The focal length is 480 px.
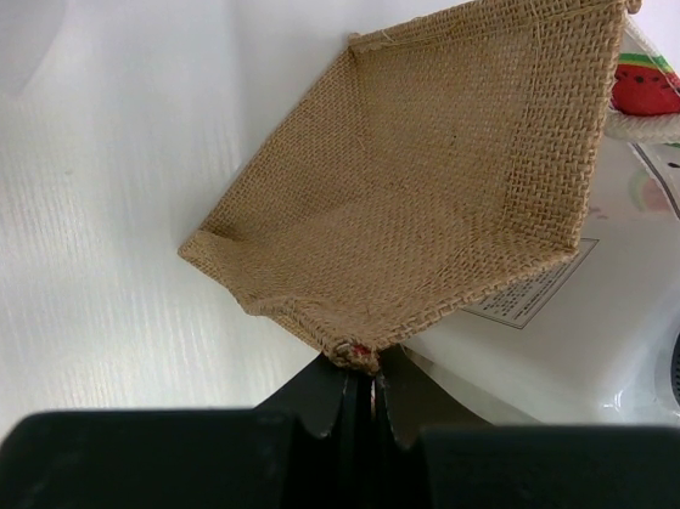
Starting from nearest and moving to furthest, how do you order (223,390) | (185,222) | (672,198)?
(672,198) < (185,222) < (223,390)

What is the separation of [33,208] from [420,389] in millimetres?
180

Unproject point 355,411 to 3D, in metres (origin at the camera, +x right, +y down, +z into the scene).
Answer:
(0.003, 0.028, 0.084)

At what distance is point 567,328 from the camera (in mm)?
137

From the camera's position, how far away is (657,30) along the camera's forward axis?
33.7 centimetres

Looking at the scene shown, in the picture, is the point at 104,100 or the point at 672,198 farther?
the point at 104,100

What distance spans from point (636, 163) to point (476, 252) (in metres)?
0.09

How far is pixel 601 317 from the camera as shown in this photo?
13.4 cm

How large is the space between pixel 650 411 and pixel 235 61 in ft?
0.69

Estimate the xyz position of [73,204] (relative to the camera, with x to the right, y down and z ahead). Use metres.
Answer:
(-0.110, -0.020, 0.201)

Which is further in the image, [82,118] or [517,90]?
[82,118]

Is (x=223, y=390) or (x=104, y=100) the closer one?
(x=104, y=100)

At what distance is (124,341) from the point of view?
0.716ft

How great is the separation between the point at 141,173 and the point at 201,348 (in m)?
0.09

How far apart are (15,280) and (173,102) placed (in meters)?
0.10

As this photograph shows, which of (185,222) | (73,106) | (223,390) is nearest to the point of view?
(73,106)

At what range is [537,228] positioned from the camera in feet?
0.41

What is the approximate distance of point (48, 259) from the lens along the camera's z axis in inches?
7.87

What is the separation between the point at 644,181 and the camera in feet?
0.57

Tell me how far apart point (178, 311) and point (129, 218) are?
48 mm

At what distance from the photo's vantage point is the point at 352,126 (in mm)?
223

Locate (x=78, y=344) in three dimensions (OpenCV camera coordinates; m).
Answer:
(-0.114, 0.039, 0.210)

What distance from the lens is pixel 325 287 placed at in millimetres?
141
